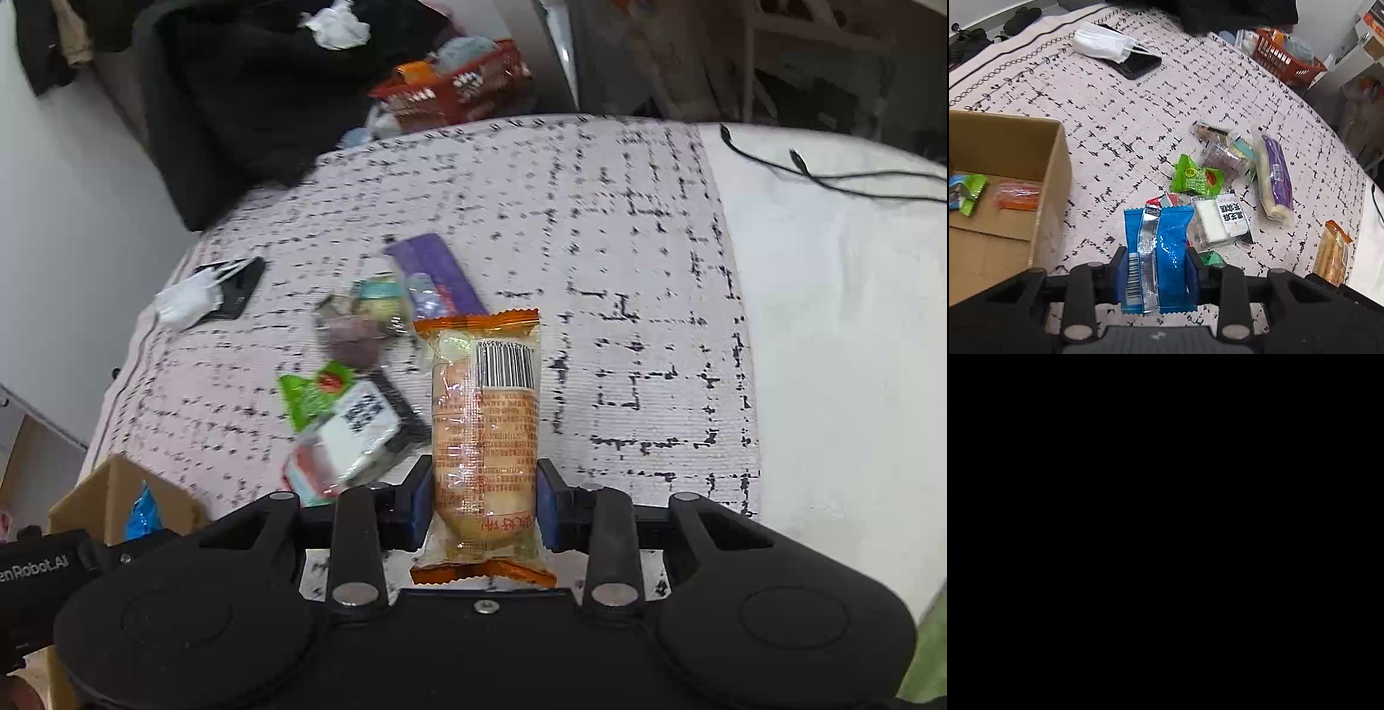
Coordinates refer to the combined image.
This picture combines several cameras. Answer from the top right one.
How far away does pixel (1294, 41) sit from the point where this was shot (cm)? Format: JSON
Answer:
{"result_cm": 56.2}
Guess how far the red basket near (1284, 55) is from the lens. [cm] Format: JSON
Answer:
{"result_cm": 49.0}
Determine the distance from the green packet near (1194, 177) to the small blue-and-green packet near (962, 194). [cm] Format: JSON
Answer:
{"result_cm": 25.4}
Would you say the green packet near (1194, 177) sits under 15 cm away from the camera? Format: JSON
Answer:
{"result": false}
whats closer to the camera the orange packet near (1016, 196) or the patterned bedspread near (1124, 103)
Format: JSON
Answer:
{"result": "orange packet"}
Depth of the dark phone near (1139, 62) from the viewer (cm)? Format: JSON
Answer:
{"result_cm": 41.2}
